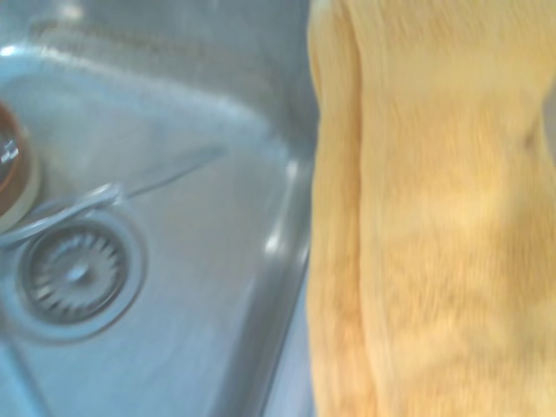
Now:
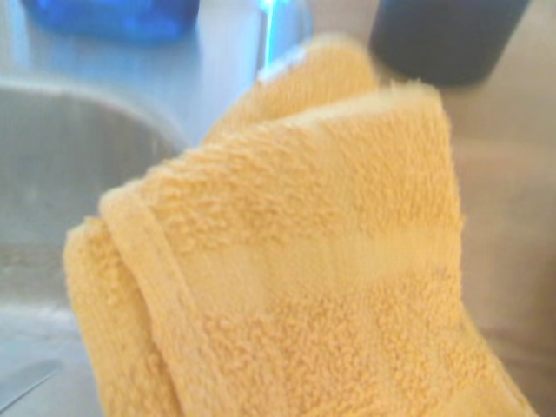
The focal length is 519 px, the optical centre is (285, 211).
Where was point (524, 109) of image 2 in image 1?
out of view
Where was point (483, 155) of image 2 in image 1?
out of view
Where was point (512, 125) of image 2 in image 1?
out of view
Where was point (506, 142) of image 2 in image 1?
out of view
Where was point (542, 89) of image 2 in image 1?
out of view
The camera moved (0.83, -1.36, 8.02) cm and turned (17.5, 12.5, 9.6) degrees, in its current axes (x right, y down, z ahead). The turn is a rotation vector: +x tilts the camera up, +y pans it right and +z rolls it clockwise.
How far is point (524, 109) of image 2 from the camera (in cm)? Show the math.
Same point in image 1: out of view, so can't triangulate
Depth by eye ≈ 28.1 cm
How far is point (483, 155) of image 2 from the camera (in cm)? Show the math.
Same point in image 1: out of view, so can't triangulate
Depth by eye ≈ 25.6 cm
